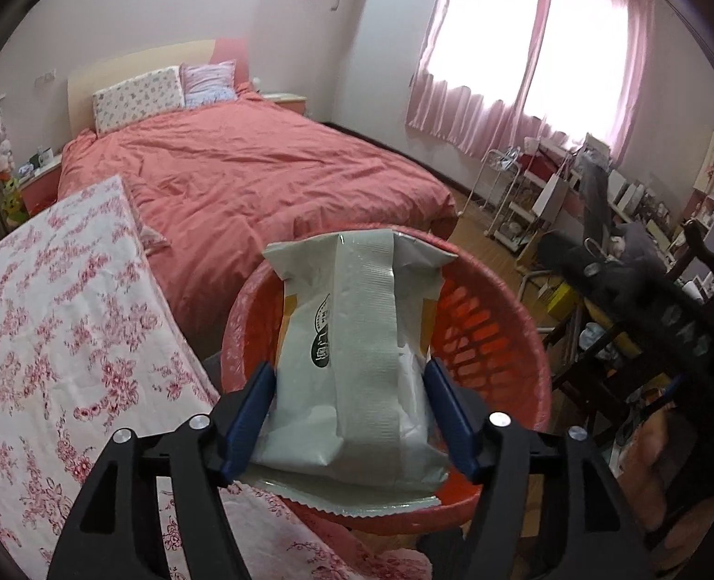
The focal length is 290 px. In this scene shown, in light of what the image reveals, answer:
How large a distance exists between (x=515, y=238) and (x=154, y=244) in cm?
196.4

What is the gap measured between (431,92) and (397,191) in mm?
1708

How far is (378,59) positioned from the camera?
2063 mm

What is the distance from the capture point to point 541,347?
0.741 feet

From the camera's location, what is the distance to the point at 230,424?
2.79 inches

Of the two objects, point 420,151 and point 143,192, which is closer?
point 143,192

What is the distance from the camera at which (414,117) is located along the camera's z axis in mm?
2133

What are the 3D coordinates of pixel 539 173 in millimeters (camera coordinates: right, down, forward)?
(1110, -710, 1372)

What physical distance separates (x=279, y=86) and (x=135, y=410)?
2.873m

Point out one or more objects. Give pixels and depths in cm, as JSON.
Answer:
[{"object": "white package", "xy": [352, 338], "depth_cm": 8.9}, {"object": "bed", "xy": [260, 176], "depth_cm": 83.4}, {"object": "red basket", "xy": [491, 338], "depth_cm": 28.4}]

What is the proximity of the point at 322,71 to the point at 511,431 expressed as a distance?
3205 mm

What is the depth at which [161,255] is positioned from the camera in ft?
1.638

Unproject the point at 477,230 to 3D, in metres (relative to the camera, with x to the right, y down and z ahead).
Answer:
(0.844, -0.421, 1.852)

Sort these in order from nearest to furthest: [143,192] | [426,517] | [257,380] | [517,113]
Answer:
1. [257,380]
2. [426,517]
3. [143,192]
4. [517,113]

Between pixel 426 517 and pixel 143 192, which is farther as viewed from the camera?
pixel 143 192

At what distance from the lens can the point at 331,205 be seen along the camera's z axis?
2.451 feet

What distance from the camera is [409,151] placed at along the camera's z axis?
2387mm

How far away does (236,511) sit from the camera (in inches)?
3.96
